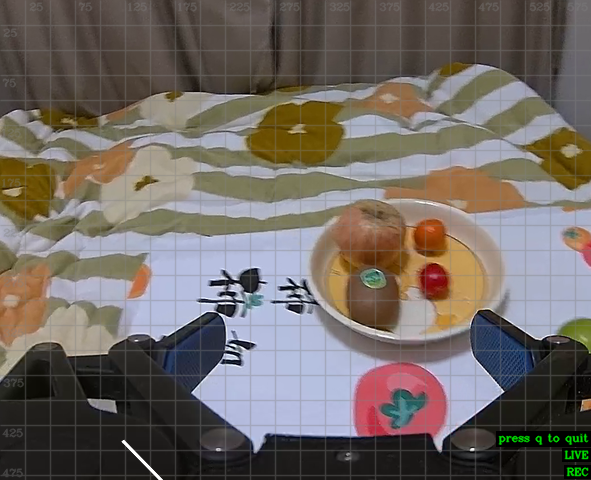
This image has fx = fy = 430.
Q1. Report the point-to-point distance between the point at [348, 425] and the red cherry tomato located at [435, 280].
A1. Approx. 15.6cm.

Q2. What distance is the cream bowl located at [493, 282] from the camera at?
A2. Approx. 37.4cm.

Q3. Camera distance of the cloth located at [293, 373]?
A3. Approx. 35.1cm.

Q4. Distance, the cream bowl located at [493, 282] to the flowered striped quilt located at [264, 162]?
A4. Approx. 71.4cm.

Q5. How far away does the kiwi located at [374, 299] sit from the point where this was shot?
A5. Approx. 35.3cm.

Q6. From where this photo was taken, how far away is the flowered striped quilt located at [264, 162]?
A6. Approx. 99.9cm.

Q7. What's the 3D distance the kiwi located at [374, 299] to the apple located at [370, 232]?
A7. Approx. 6.7cm.

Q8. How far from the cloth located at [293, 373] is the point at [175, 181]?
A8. Approx. 70.0cm.

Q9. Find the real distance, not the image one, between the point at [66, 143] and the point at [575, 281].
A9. Approx. 132.2cm.

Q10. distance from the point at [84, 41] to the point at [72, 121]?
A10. Approx. 29.5cm.

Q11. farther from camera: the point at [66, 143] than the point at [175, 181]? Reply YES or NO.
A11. YES.

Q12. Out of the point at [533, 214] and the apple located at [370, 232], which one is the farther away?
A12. The point at [533, 214].

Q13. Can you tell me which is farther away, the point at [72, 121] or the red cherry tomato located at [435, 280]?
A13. The point at [72, 121].

